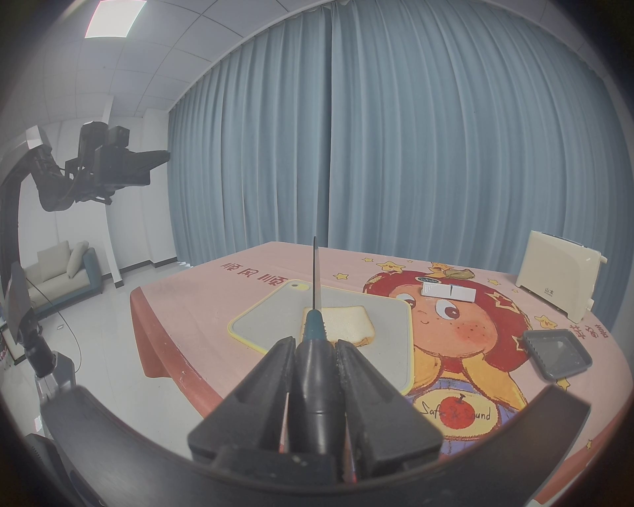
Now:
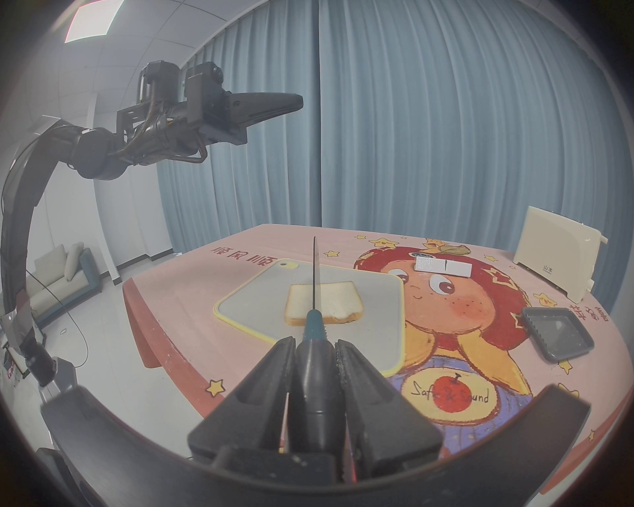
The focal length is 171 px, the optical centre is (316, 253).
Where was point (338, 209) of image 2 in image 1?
[345, 229]
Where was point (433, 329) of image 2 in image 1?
[440, 353]
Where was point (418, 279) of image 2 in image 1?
[425, 304]
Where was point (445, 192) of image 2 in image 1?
[450, 216]
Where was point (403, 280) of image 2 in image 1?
[411, 305]
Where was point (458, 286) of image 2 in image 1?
[462, 311]
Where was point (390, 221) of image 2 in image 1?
[395, 243]
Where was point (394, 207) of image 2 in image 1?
[399, 229]
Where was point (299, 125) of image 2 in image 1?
[310, 145]
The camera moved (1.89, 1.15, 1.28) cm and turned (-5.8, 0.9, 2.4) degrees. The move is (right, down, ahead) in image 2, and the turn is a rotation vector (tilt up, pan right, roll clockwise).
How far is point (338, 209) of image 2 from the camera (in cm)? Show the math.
Same point in image 1: (345, 229)
Lens distortion: small
Without the rotation = (345, 229) rotated by (5.8, -0.9, -2.4) degrees = (341, 210)
Disparity in x = 341 - 338 = 3 px, too small to triangulate
Depth ≈ 107.2 cm
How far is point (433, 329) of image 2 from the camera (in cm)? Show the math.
Same point in image 1: (440, 353)
Lens distortion: too large to triangulate
Depth ≈ 17.6 cm
